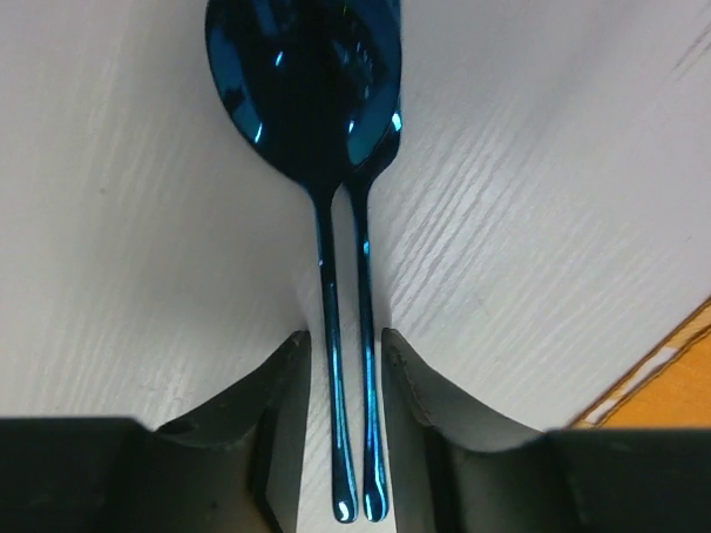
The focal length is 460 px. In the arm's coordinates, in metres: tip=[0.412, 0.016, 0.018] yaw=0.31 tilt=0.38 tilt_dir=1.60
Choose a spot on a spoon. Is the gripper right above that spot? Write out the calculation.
Spoon: pixel (306, 82)
Spot straight below the gripper: (344, 341)
Error right in the image ≈ -0.007 m
Error up in the image ≈ 0.079 m
Image right, in the arm's axes = (cos(yaw), sin(yaw)) = (cos(0.31), sin(0.31)) = (0.952, 0.305)
Image up, in the arm's axes = (-sin(yaw), cos(yaw)) = (-0.305, 0.952)
Move = error right · image right + error up · image up = -0.007 · (0.952, 0.305) + 0.079 · (-0.305, 0.952) = (-0.031, 0.073) m
New position = tip + move = (0.412, 0.016) + (-0.031, 0.073) = (0.381, 0.089) m
Distance to move = √((-0.031)² + 0.073²) = 0.079 m
Lined up (within 0.02 m)? 0.079 ≥ 0.02, so no
